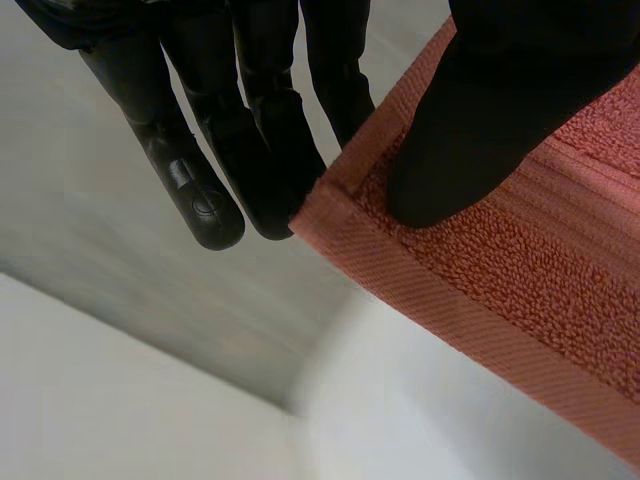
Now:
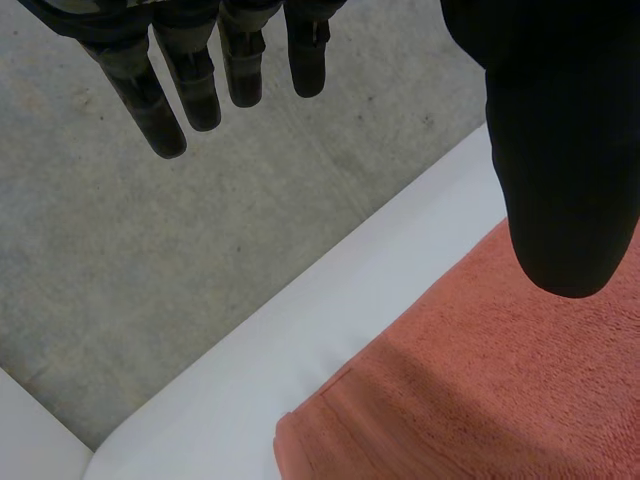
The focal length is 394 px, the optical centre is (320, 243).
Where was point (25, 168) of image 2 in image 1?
[96, 146]
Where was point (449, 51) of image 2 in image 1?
out of view
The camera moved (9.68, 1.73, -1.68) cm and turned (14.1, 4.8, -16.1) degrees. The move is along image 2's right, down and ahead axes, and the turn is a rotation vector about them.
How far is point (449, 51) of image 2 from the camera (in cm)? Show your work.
In image 1: out of view, so can't triangulate
Depth ≈ 73.8 cm
